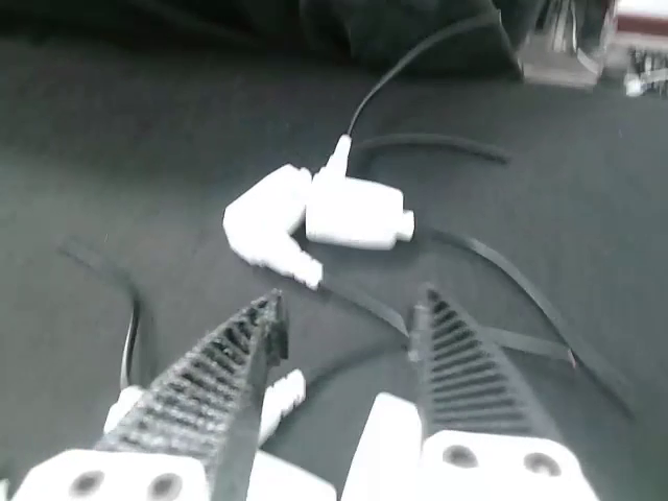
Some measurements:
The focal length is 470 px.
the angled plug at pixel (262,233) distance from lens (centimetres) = 24.8
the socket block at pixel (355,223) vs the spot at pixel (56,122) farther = spot at pixel (56,122)
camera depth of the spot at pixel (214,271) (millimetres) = 262
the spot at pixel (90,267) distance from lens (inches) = 10.7
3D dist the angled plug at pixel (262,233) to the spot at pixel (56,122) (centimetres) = 20.5
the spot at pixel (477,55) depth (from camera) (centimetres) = 31.3
